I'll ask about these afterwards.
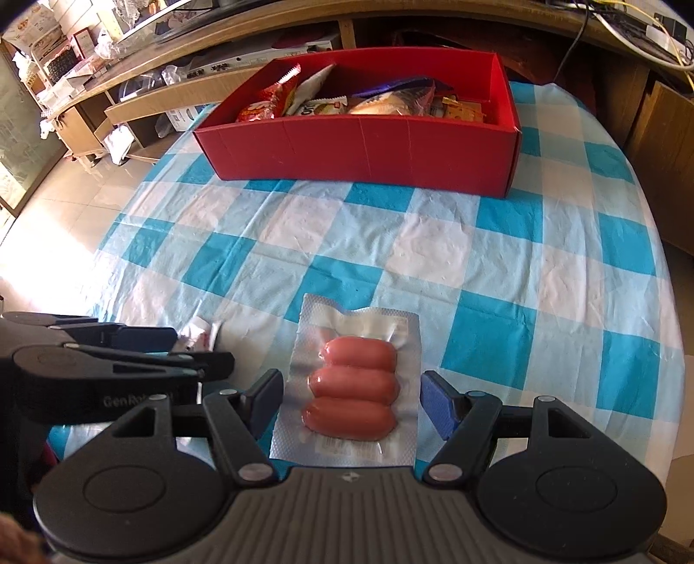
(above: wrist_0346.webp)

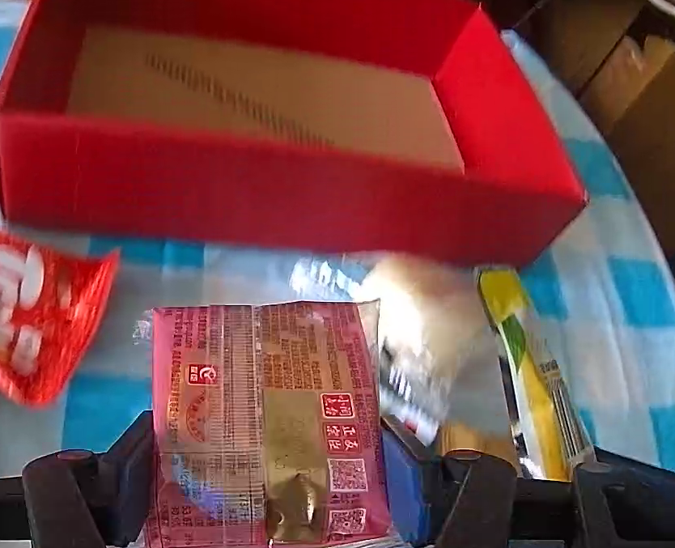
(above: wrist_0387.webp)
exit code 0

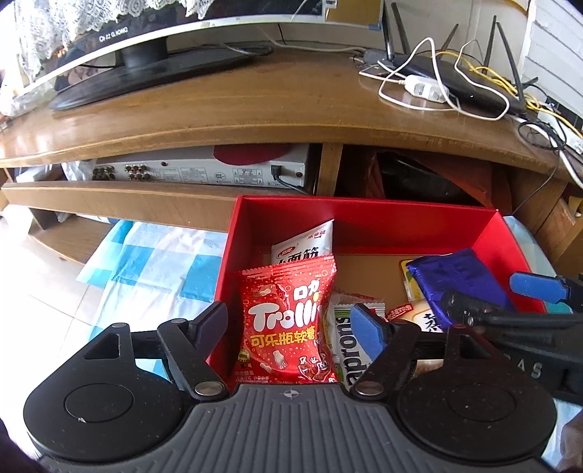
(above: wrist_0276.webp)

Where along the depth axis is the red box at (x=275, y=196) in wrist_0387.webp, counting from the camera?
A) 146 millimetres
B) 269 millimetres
B
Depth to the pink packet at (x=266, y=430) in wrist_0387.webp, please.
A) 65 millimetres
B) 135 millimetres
B
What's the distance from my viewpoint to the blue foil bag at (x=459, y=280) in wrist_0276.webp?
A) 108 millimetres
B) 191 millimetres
B
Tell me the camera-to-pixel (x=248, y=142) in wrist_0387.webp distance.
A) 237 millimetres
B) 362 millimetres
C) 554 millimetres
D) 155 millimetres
A
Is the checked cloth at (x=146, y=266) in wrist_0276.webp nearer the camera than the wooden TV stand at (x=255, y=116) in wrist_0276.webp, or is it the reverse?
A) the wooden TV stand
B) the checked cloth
A
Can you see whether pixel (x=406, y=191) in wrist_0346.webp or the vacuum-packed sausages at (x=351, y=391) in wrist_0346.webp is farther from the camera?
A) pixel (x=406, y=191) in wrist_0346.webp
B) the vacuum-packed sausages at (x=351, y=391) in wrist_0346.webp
A
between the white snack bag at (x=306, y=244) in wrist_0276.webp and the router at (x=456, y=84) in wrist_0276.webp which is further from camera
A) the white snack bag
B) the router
B
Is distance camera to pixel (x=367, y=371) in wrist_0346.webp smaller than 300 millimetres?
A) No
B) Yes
B
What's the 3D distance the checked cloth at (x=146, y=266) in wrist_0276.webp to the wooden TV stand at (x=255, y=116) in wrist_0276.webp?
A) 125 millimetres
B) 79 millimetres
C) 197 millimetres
C
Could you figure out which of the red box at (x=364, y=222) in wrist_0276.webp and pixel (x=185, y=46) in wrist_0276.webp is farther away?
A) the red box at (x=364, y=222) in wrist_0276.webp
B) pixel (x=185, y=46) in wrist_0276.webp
B
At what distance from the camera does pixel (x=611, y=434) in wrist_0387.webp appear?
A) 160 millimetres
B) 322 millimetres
B
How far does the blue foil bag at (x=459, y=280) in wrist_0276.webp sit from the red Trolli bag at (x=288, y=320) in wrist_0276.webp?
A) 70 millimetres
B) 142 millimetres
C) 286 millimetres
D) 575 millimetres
B
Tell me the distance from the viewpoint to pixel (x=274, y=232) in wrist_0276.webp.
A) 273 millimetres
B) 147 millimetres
A
